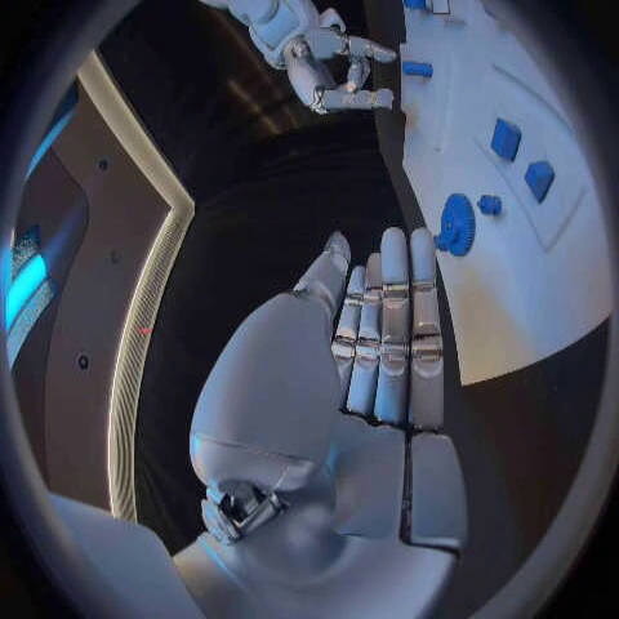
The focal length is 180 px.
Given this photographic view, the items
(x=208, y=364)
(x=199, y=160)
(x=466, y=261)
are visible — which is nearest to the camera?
(x=466, y=261)

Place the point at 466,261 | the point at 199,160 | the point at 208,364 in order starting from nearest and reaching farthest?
1. the point at 466,261
2. the point at 208,364
3. the point at 199,160

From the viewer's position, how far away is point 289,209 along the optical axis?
2.843ft

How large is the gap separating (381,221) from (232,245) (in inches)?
31.13

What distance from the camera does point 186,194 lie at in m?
1.21

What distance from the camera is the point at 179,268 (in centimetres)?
105.9

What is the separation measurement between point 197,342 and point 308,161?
3.507 ft

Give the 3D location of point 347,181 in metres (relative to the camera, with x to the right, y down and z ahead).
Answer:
(0.187, -0.539, 0.815)

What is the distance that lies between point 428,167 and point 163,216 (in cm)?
175.5

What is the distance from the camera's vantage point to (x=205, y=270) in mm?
939

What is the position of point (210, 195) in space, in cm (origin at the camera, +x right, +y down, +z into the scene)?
(-87.6, -79.1, 124.7)

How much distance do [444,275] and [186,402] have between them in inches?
41.64

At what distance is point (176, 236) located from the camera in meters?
1.13

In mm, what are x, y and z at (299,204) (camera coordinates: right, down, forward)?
(-64, -442, 857)

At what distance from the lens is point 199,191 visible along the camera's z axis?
47.95 inches

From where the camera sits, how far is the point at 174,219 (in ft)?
3.73

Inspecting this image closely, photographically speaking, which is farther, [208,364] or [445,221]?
[208,364]

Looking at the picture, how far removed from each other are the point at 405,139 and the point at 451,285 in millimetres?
263

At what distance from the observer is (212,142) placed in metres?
0.88

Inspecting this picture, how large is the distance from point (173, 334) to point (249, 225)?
2.337 ft

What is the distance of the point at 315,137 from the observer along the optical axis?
0.86 meters

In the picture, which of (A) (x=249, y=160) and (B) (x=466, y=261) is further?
(A) (x=249, y=160)

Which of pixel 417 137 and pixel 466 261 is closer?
pixel 466 261
